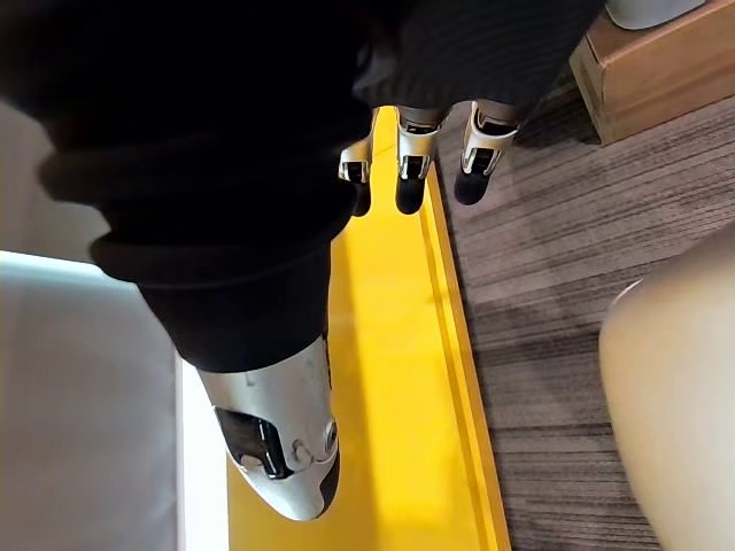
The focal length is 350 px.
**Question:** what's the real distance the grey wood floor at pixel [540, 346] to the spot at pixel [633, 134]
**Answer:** Approx. 14.2 inches

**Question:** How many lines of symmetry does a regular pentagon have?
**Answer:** A regular pentagon has five lines of symmetry.

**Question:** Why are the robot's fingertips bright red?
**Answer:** They aren't red; the fingertips are black, with silvery metal parts above them.

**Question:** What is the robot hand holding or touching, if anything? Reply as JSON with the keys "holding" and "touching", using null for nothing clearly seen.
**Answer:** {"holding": null, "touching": null}

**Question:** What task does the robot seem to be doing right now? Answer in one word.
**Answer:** Reaching

